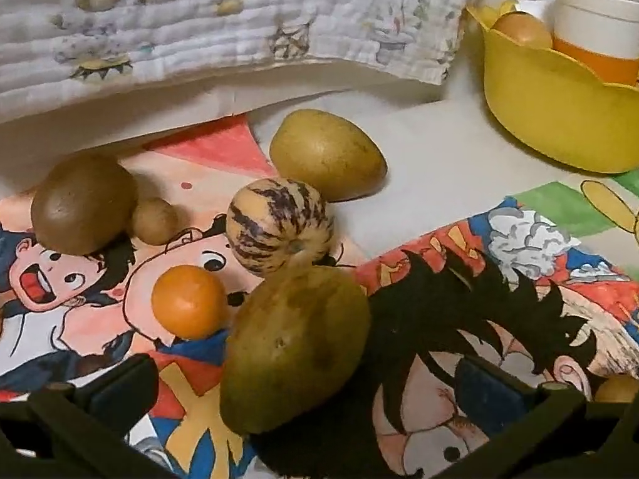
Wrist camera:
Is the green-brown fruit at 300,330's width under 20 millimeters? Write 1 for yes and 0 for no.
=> 0
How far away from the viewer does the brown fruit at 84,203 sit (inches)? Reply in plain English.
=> The distance between the lens and the brown fruit at 84,203 is 9.1 inches.
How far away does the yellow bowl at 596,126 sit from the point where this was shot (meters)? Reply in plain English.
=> Relative to the camera, the yellow bowl at 596,126 sits at a depth of 0.289 meters.
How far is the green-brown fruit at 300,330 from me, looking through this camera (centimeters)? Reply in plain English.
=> Measured from the camera, the green-brown fruit at 300,330 is 16.0 centimeters away.
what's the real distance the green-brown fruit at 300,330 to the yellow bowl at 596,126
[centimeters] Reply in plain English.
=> The direct distance between the green-brown fruit at 300,330 and the yellow bowl at 596,126 works out to 27.9 centimeters.
